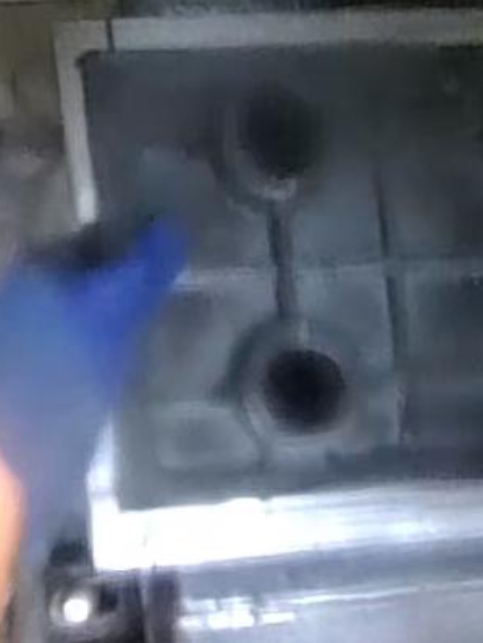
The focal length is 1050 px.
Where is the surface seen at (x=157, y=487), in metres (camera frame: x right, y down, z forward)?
(-0.037, 0.074, 0.466)

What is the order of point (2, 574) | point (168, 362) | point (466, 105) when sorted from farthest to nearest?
1. point (466, 105)
2. point (168, 362)
3. point (2, 574)

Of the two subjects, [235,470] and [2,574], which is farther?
[235,470]

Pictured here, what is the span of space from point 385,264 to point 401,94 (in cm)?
8.4

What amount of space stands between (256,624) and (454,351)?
6.20 inches

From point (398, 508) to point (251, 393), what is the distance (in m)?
0.088

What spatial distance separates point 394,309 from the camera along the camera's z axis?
19.74 inches

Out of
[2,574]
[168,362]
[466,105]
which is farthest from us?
[466,105]

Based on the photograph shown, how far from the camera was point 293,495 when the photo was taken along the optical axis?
1.584 ft

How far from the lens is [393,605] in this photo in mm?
489

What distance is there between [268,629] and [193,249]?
179 mm

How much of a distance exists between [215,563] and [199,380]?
84 millimetres

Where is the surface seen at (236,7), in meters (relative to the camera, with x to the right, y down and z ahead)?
(-0.003, -0.149, 0.531)

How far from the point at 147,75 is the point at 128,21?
3.1cm

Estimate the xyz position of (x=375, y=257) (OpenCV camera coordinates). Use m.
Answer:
(0.062, -0.029, 0.504)

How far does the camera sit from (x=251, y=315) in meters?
0.487

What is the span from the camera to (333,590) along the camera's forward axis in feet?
1.588

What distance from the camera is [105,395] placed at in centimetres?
46.0

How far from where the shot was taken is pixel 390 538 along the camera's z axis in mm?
489

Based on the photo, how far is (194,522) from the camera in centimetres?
47.0

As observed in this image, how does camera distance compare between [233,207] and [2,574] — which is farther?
[233,207]

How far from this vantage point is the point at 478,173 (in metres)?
0.521
